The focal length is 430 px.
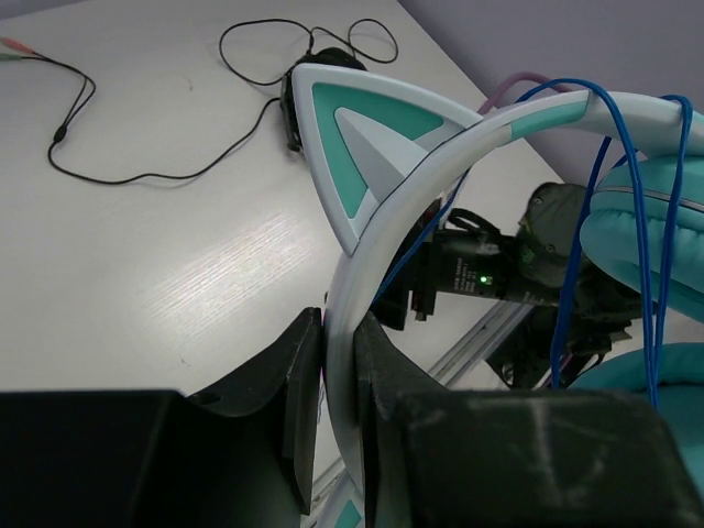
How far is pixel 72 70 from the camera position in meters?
0.552

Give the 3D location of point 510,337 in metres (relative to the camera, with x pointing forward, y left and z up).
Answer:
(0.594, -0.216, -0.093)

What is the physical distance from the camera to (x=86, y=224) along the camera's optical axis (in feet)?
1.598

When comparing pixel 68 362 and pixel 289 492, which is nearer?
pixel 289 492

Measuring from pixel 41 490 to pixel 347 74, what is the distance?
0.106m

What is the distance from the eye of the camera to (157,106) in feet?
1.875

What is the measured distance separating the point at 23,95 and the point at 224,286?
13.49 inches

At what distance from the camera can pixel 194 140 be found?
1.866ft

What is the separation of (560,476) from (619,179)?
135 millimetres

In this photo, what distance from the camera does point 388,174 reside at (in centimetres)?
11.5

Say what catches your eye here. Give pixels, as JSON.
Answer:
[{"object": "thin blue cable", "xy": [641, 222]}]

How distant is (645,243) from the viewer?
129 mm

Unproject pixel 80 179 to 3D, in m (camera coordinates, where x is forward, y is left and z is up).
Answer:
(0.504, 0.324, 0.107)

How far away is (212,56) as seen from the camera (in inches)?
24.77

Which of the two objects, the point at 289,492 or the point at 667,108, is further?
the point at 667,108

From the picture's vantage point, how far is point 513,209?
0.695 metres

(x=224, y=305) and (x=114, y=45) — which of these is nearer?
(x=224, y=305)
